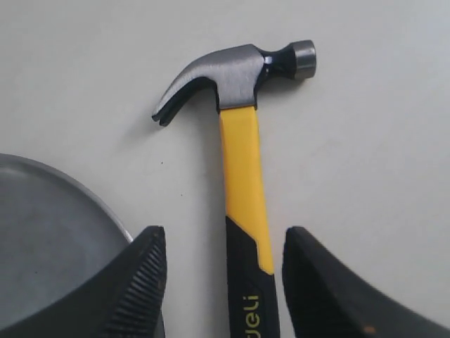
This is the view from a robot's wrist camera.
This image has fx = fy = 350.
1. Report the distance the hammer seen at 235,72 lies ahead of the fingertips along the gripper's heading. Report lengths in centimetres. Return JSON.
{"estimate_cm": 12.3}
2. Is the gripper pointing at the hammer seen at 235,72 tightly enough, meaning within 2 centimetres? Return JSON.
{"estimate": false}
